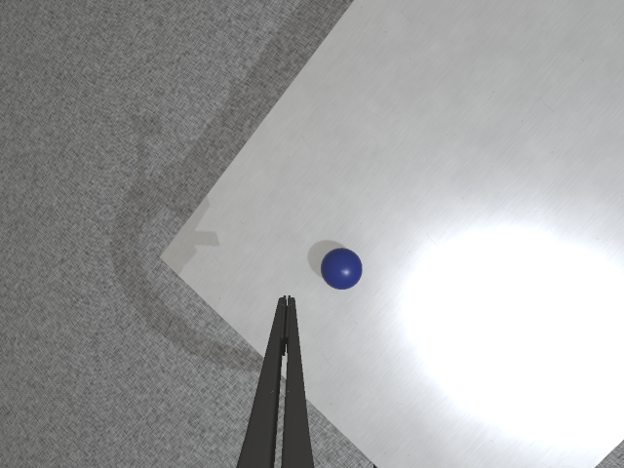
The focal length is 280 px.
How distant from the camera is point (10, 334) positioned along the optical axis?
5.055ft

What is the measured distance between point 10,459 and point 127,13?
246.8 centimetres

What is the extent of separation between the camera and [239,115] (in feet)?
4.394

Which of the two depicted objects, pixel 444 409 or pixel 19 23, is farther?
pixel 19 23

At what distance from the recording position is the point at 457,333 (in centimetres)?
38.0

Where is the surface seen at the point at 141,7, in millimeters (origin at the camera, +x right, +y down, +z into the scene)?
(-884, -1178, 1457)

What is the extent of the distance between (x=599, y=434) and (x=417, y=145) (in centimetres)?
42.9

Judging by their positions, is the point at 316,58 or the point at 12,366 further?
the point at 12,366

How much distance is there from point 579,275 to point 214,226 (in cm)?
51.0

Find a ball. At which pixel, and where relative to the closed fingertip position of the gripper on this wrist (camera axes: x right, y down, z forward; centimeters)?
(341, 268), offset (5.0, 0.7, 21.1)

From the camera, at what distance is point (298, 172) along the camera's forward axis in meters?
0.427

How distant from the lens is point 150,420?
4.497 ft

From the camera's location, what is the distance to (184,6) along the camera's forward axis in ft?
4.633

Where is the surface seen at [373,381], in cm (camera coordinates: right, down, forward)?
(8.8, 20.9, 39.7)

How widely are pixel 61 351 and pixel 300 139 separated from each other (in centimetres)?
183.6

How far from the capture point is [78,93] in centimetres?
151.2

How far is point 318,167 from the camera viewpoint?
1.384 feet

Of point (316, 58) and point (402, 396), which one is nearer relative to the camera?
point (402, 396)
